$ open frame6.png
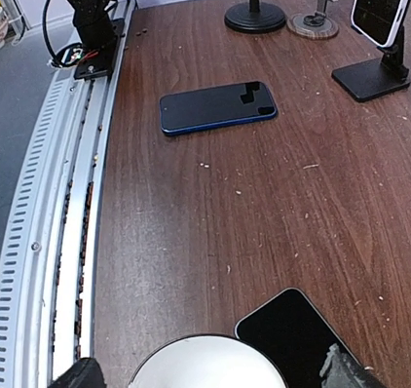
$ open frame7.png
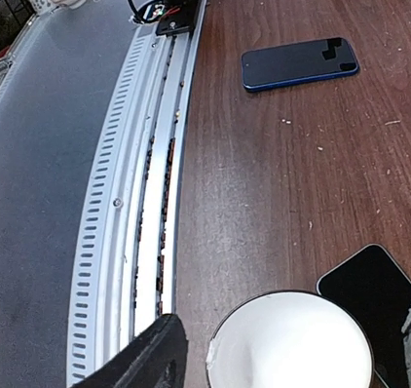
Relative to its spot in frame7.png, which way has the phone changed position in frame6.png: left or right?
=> Left.
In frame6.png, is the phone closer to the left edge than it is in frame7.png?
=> Yes.
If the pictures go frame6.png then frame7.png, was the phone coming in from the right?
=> No.
